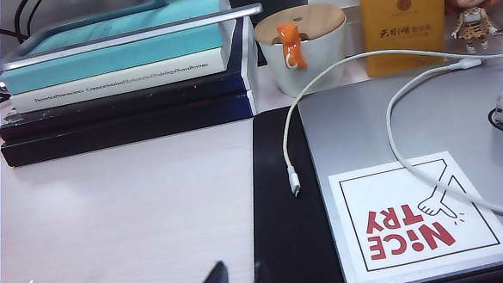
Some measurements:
Does the end effector have to travel left to line up with the lid at (315,21)?

nope

Would the gripper still be short of the lid at (315,21) after advancing 0.5 meters in the direction it points?

nope

